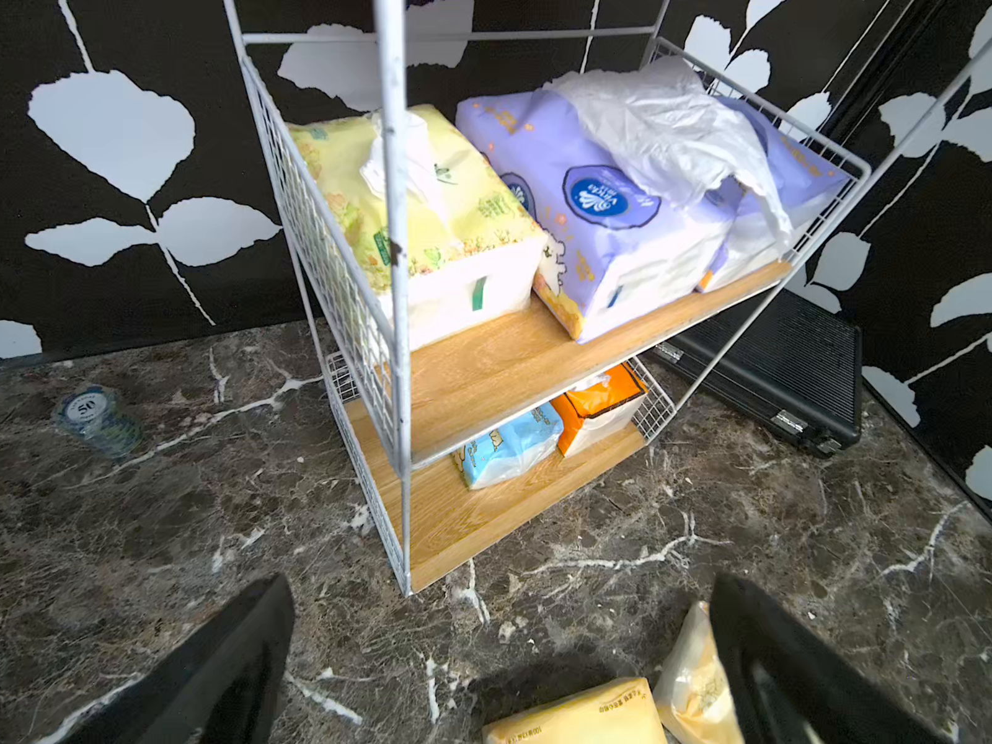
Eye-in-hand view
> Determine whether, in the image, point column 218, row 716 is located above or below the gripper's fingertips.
Below.
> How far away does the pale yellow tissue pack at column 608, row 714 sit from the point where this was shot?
29.6 centimeters.
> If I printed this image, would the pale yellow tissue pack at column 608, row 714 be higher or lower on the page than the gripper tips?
Lower.
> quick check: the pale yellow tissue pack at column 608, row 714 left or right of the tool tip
Right.
